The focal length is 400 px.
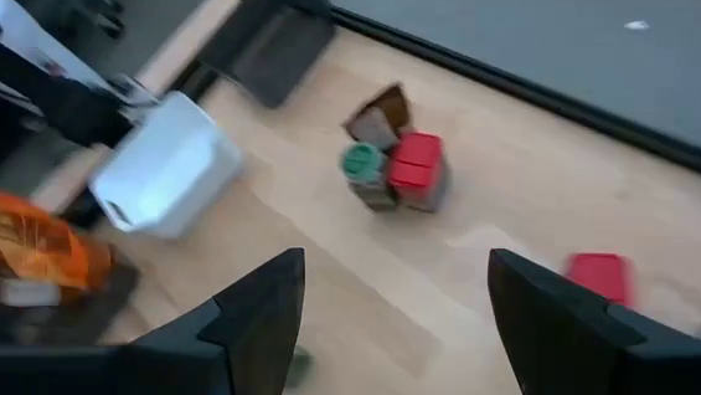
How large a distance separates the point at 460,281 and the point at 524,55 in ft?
4.245

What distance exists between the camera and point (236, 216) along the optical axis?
0.587 metres

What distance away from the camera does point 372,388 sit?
1.441 feet

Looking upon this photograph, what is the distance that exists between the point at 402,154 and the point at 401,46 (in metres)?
0.235

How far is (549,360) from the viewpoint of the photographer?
0.250 feet

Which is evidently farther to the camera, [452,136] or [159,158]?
[159,158]

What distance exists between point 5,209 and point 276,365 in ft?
0.934

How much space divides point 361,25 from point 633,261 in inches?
19.07

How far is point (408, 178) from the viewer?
427 millimetres

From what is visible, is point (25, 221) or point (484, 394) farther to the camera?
point (484, 394)

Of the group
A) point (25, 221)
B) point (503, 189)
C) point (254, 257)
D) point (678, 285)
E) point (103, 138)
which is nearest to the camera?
point (25, 221)

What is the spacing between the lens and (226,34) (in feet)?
2.143

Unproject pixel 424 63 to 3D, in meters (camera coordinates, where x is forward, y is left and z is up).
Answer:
(0.573, -0.108, 0.192)

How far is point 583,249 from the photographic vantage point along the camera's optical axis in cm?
41.8

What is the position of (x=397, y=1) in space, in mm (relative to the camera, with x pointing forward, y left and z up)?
(1753, -210, 864)

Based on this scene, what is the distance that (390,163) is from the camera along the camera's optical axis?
0.441 metres

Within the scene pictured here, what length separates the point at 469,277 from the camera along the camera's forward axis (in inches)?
17.59

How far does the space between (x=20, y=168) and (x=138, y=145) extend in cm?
212.2

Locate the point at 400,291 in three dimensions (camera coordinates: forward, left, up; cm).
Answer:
(46.7, -5.8, -10.9)

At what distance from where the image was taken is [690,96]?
1.219m

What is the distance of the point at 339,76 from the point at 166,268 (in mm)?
388

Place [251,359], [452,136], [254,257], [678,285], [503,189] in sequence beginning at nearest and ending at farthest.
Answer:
[251,359] → [678,285] → [503,189] → [452,136] → [254,257]

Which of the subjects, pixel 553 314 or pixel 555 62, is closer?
pixel 553 314
